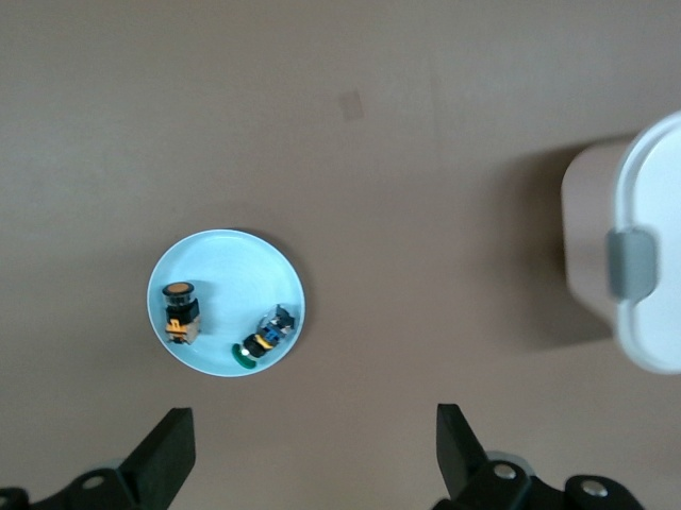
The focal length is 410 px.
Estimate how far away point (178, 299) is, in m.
0.462
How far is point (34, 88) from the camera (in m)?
0.446
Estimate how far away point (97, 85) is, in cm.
44.7
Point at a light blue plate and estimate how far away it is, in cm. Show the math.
Pixel: (242, 276)
Endpoints: (147, 303), (304, 303)
Apparent span = 304 - 147 = 157 px
Real span ≈ 18.7 cm
Depth = focal length × real span / apparent span = 410 × 18.7 / 157 = 48.8 cm
